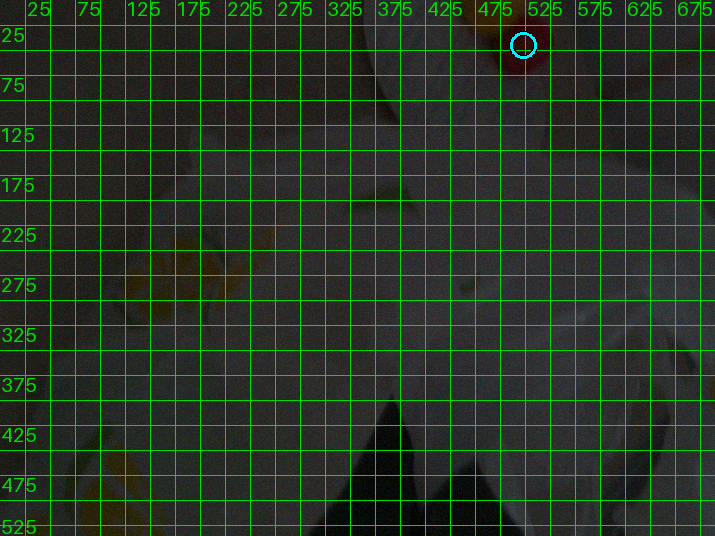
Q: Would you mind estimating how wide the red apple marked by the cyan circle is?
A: ~66 mm.
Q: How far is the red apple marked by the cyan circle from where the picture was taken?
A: ~526 mm.
